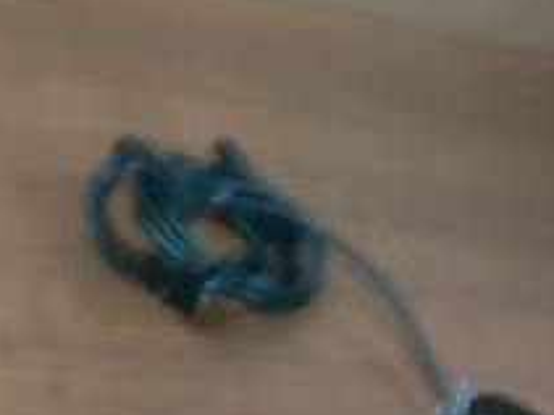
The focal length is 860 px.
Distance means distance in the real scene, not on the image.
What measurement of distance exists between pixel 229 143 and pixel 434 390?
16.6 cm

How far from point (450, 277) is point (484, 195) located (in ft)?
0.320

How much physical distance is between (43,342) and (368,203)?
9.69 inches

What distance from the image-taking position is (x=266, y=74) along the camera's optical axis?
607 millimetres

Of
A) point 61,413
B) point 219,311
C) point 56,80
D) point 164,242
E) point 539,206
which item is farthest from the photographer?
point 539,206

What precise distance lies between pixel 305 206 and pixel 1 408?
237 millimetres

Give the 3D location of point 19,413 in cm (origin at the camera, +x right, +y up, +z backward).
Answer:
(-10.7, -8.7, -35.0)

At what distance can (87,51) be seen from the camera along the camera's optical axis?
0.538 m

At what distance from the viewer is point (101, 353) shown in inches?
15.34

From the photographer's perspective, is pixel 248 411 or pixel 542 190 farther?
pixel 542 190

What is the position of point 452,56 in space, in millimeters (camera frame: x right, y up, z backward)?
(138, 125, -744)

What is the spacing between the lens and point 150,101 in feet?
1.746

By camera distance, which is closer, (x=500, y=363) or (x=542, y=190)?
(x=500, y=363)

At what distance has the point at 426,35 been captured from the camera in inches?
29.48

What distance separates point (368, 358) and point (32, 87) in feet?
0.783

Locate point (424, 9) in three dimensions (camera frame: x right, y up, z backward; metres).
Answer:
(0.117, 0.166, -0.745)

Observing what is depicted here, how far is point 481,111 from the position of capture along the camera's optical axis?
0.696 metres

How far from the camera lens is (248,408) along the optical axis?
1.340 feet

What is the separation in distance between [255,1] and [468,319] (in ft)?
0.965

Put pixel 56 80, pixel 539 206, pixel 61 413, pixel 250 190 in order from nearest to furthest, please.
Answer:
pixel 61 413 → pixel 250 190 → pixel 56 80 → pixel 539 206

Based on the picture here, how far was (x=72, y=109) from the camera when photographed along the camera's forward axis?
493 mm

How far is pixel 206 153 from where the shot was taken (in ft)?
1.703

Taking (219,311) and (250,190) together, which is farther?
(250,190)
